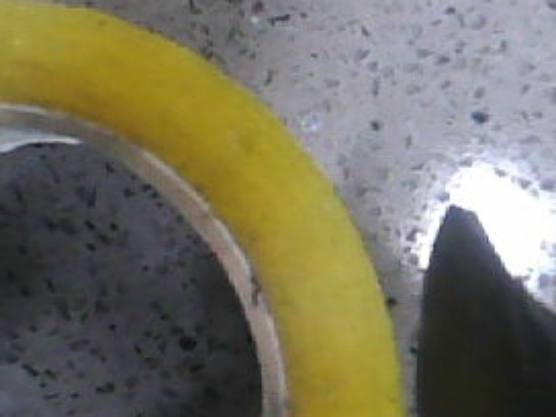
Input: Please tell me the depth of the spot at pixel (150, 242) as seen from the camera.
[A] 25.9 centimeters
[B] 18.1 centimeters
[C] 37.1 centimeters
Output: B
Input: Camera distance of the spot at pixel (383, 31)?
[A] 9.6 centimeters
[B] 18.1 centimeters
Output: B
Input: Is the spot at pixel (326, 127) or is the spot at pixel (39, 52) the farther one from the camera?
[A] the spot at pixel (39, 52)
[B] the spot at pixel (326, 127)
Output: B
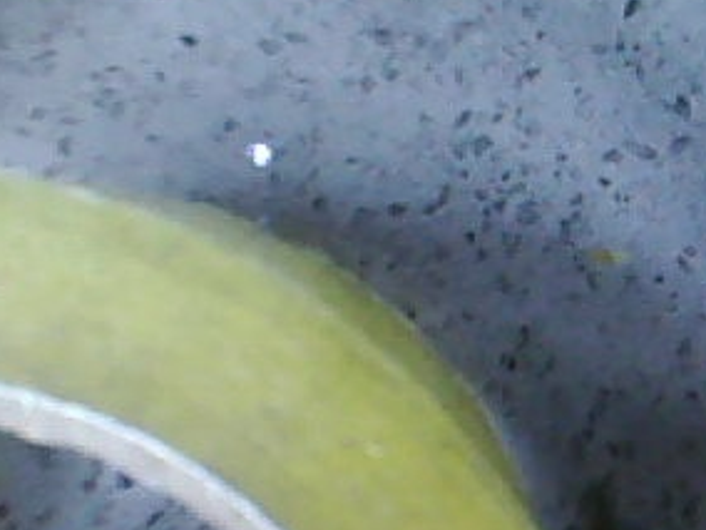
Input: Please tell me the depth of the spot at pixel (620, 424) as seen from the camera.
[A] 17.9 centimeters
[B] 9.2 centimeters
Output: A
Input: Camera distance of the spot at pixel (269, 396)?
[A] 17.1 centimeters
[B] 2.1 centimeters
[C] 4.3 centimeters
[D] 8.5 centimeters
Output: D
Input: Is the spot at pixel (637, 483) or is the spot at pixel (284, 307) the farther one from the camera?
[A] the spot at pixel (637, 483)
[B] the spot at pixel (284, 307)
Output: A
